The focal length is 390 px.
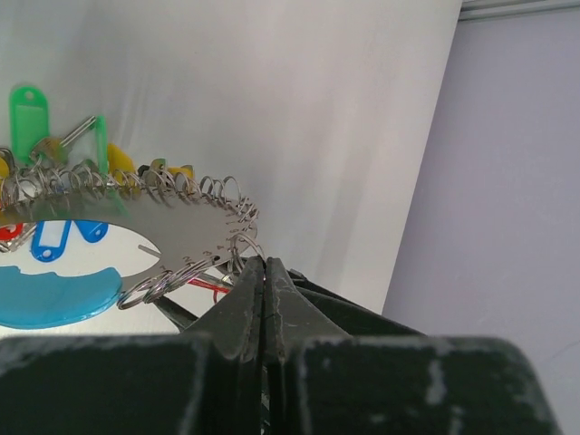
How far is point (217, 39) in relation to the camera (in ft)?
1.123

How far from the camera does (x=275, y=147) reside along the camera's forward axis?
0.432 meters

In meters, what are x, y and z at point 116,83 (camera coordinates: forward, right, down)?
(0.280, -0.127, -0.098)

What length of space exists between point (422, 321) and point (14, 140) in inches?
29.23

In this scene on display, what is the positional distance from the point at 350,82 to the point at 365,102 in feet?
0.173

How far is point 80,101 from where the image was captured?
0.861 feet

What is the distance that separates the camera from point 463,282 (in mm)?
750

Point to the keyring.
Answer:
(164, 226)

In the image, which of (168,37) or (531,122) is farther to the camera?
(531,122)

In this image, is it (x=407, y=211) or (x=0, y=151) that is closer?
(x=0, y=151)

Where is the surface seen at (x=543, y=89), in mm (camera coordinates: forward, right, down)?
(721, 454, -230)

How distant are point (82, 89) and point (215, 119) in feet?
0.399

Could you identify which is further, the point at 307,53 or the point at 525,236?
the point at 525,236

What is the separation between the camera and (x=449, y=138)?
80.4 centimetres

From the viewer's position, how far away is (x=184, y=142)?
1.108 ft

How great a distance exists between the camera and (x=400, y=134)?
26.47 inches

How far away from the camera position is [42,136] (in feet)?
0.812

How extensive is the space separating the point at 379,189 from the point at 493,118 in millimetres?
302
